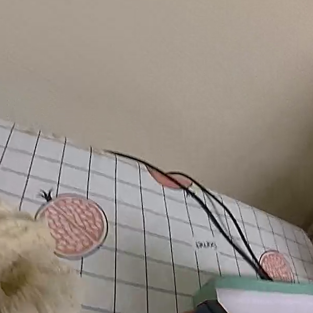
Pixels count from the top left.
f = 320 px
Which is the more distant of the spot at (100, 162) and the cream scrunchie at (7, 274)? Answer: The farther one is the spot at (100, 162).
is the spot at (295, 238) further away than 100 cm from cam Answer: no
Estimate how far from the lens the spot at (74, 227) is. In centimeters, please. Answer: Depth: 26.0 cm.
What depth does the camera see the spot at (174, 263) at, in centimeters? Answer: Its depth is about 28.7 cm.
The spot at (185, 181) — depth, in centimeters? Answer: That's 39.3 cm.
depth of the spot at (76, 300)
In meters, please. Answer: 0.177 m.
